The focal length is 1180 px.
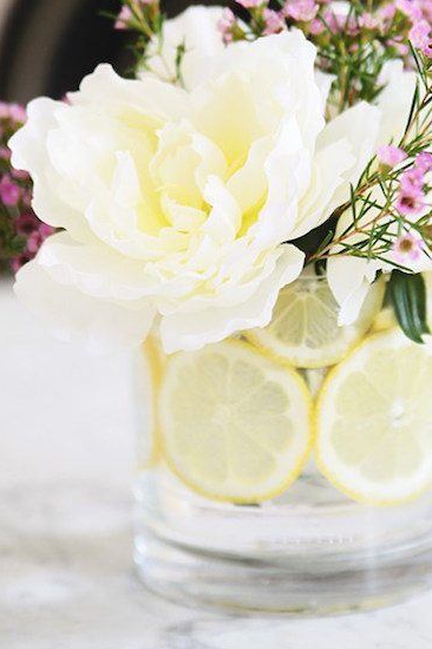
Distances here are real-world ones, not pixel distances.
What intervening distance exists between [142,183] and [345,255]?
3.8 inches

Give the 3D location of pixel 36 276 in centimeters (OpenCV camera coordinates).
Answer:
(-8, -2, 53)

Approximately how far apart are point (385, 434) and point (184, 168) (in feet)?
0.52

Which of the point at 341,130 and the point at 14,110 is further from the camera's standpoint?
the point at 14,110

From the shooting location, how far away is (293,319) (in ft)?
1.77

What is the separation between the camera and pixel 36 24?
264 cm

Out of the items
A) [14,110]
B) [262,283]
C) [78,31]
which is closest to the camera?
[262,283]

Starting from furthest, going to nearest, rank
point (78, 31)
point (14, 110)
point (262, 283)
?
1. point (78, 31)
2. point (14, 110)
3. point (262, 283)

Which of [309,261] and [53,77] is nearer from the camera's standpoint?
[309,261]

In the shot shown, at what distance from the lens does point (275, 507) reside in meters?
0.55

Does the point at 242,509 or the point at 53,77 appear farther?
the point at 53,77

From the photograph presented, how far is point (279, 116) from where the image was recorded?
502 mm

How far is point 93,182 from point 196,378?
0.11 m

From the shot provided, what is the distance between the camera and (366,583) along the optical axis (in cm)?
57

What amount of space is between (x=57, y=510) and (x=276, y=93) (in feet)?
1.13

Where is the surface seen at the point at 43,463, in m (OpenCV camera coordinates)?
(-0.12, 0.10, 0.83)

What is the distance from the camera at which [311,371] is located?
55 cm

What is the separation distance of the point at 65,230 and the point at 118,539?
22 centimetres

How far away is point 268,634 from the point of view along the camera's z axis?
0.56 meters

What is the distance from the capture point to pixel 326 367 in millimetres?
546

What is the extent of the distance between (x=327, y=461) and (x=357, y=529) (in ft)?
0.12

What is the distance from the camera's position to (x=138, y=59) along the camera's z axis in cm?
59

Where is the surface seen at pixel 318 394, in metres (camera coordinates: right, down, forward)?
(0.05, 0.03, 0.54)
